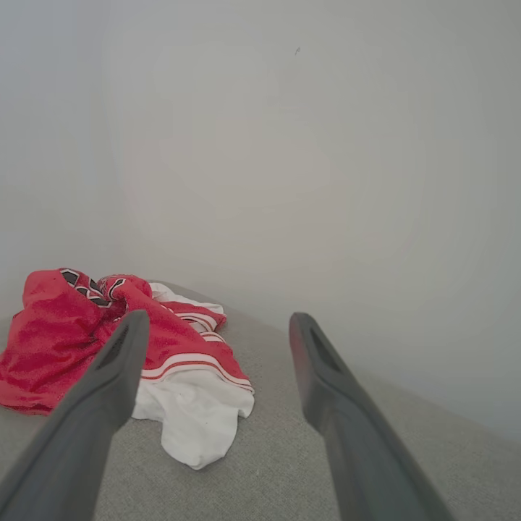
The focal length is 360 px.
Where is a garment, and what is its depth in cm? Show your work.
Position in the image: (71, 341)
Edges: (11, 321), (254, 401)
Size in the image = sqrt((254 - 11)^2 + (401 - 321)^2) = 256 px
Physical size: about 24.7 cm
Distance = focal length * physical size / size in the image = 360 * 24.7 / 256 = 34.7 cm
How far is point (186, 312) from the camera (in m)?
0.423
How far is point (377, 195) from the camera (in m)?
0.436
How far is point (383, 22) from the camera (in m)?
0.384
